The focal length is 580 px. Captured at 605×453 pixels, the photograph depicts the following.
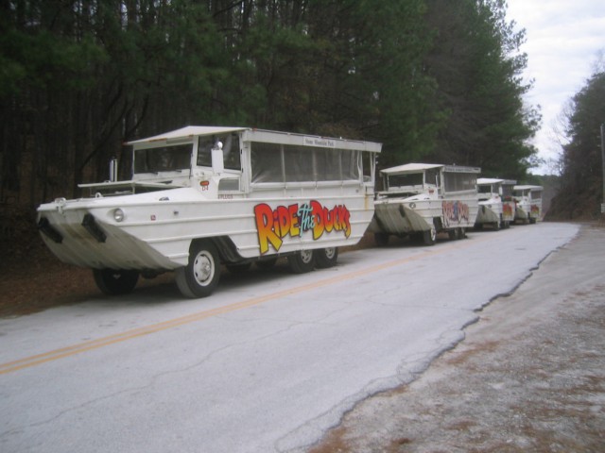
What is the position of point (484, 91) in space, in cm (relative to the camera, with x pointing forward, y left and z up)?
(3359, -1051, 784)

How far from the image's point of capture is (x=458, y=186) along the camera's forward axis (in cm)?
2077

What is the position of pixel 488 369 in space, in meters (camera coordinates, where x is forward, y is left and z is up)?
(5.58, -1.78, -1.37)

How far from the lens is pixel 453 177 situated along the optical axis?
66.8ft

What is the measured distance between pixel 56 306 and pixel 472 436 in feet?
24.3

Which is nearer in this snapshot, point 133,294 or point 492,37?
point 133,294

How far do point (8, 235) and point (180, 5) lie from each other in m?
6.76

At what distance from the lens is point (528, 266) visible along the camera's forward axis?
12.8 meters

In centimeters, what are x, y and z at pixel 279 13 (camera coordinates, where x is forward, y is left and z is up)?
(1839, 73, 674)

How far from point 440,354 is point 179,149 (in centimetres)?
653

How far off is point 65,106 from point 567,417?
14.4 m

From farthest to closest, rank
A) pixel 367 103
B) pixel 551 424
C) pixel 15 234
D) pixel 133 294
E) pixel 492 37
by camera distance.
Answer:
1. pixel 492 37
2. pixel 367 103
3. pixel 15 234
4. pixel 133 294
5. pixel 551 424

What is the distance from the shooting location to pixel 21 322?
8.22 m

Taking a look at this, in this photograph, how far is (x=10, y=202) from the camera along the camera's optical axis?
15234 millimetres

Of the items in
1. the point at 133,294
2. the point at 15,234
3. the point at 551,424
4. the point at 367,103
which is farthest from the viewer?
the point at 367,103

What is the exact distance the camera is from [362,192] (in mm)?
14203

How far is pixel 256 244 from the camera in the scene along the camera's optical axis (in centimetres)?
1064

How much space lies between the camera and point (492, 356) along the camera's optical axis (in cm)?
603

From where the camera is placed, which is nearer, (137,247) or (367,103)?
(137,247)

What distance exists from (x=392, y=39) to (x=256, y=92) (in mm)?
6755

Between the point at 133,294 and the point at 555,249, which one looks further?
the point at 555,249

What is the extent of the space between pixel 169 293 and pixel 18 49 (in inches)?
195

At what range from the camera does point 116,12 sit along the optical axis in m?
12.4
